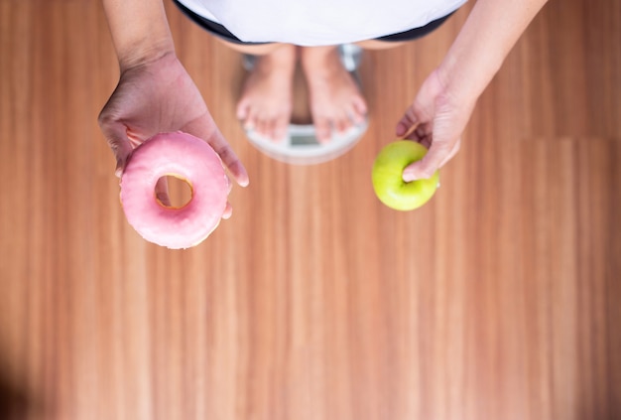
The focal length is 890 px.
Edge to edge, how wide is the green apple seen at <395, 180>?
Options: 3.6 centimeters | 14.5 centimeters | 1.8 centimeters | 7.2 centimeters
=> 7.2 centimeters
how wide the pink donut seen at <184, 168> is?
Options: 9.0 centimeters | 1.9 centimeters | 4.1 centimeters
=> 9.0 centimeters
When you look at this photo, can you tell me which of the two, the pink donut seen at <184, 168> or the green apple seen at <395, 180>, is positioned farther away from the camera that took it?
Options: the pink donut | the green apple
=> the green apple
